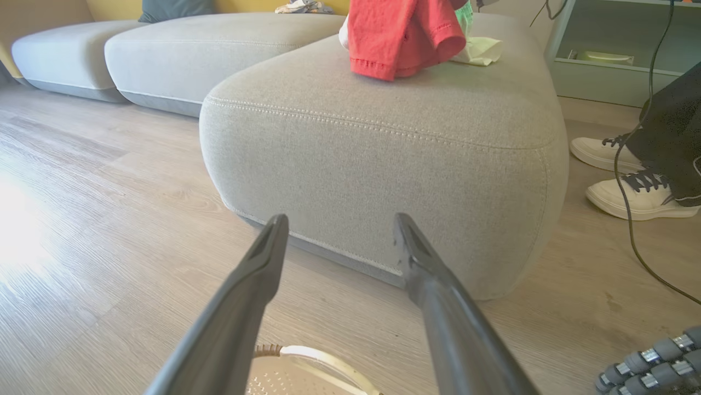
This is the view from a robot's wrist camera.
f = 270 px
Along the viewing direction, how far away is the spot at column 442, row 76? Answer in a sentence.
Seen from the camera, the spot at column 442, row 76 lies at a depth of 35.8 centimeters.
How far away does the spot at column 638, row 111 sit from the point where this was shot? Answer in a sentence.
The camera sees the spot at column 638, row 111 at a depth of 116.7 centimeters.
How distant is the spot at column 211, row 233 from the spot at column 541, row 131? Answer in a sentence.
In the real scene, the spot at column 541, row 131 and the spot at column 211, row 233 are separated by 67.8 centimeters, point to point.
